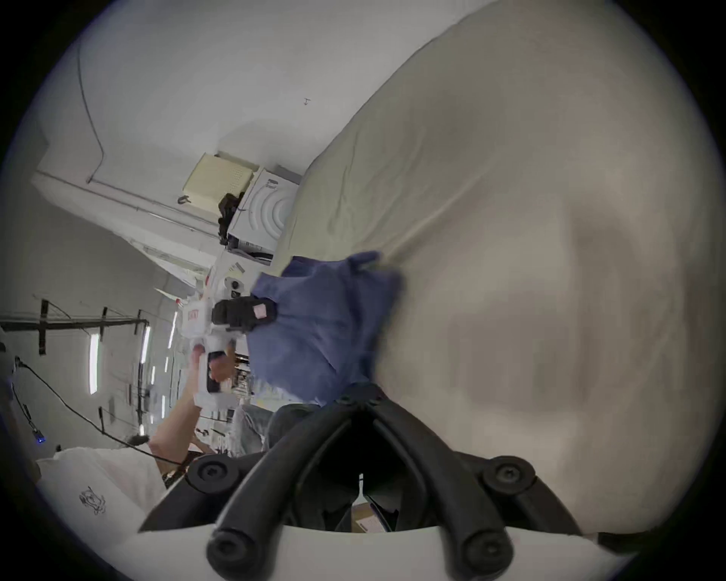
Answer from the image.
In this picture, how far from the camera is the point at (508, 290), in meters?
About 0.113 m
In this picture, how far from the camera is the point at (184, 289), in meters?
About 3.158 m
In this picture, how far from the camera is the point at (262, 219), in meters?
About 1.235 m
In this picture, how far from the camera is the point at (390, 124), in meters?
About 0.351 m
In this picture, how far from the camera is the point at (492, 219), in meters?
About 0.132 m
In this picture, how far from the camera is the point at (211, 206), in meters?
About 1.249 m
